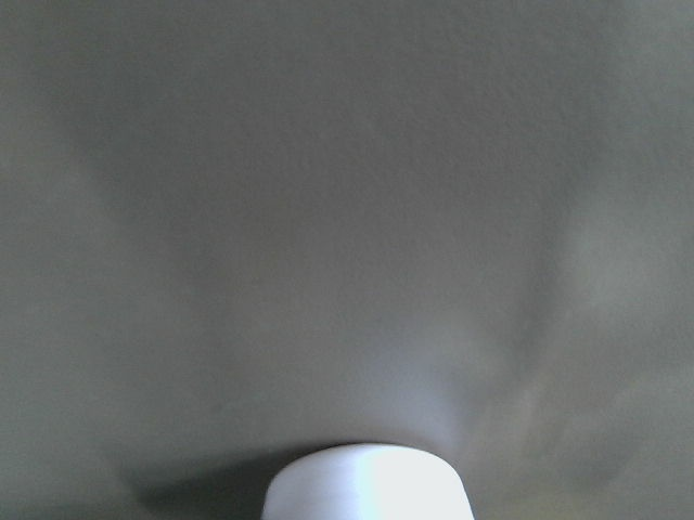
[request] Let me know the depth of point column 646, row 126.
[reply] about 69 mm
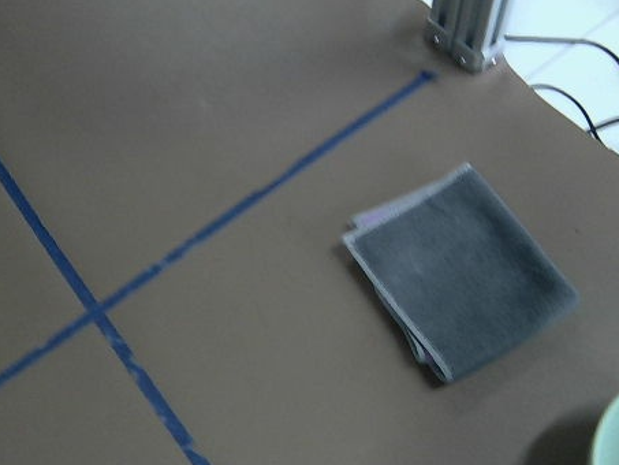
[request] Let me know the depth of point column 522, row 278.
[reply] about 449 mm
